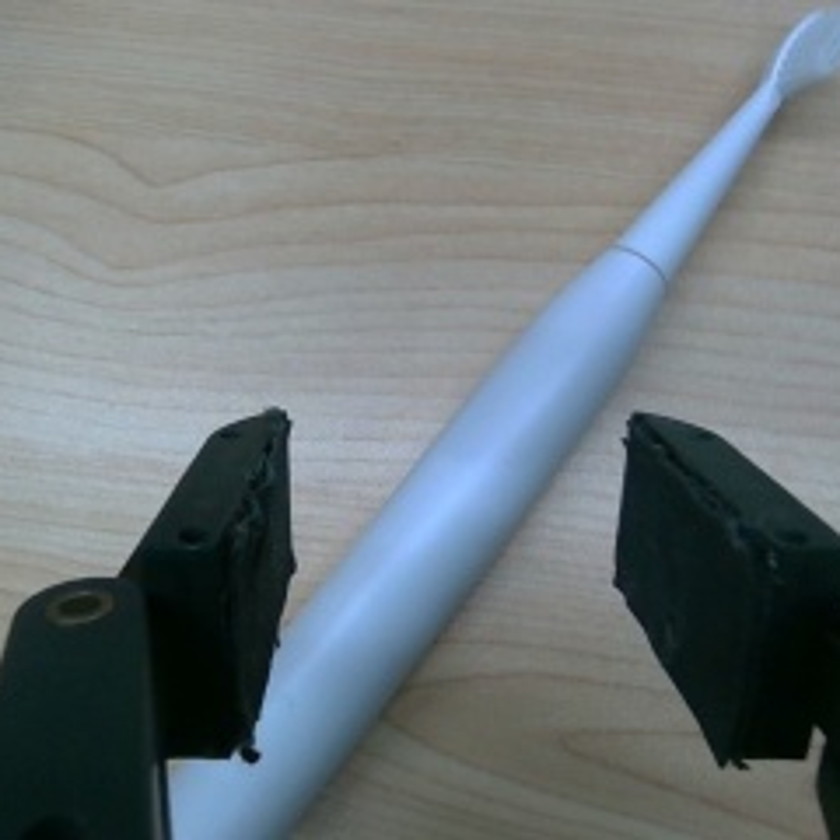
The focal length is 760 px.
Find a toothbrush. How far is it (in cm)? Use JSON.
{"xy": [362, 635], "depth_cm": 14.6}
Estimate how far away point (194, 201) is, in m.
0.198
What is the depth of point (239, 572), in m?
0.077
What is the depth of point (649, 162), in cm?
18.7
